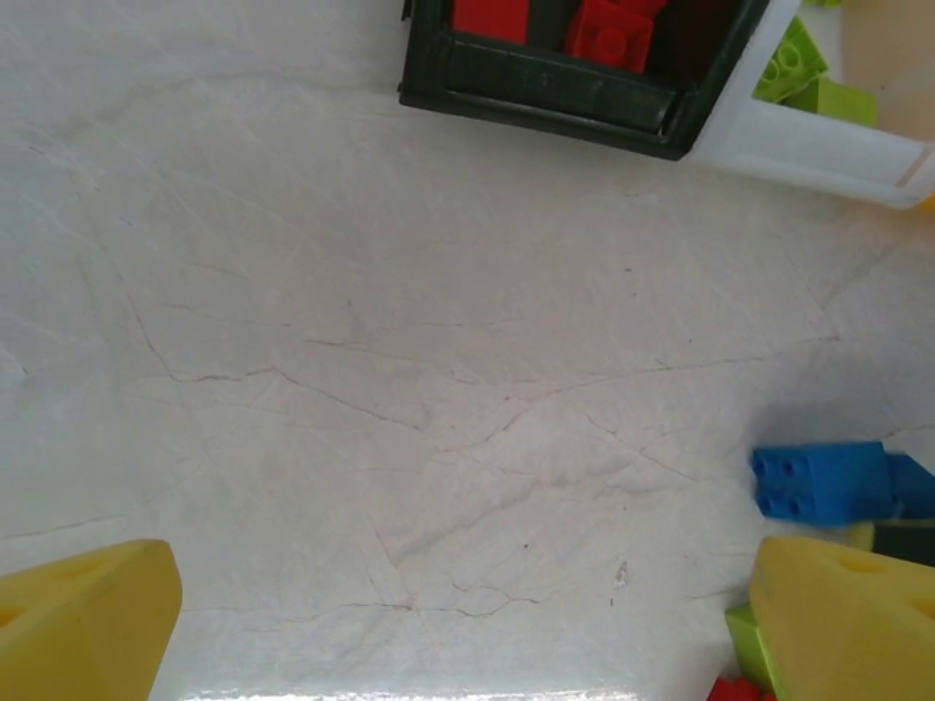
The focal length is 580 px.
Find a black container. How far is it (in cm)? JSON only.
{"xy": [541, 88], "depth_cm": 21.4}
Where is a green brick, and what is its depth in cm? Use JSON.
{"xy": [826, 98], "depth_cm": 25.0}
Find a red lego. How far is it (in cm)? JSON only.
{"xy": [608, 35], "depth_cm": 24.0}
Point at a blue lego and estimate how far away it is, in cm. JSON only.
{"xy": [820, 485], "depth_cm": 22.8}
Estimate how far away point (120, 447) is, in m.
0.20
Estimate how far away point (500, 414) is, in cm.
23.3
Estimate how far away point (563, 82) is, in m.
0.21
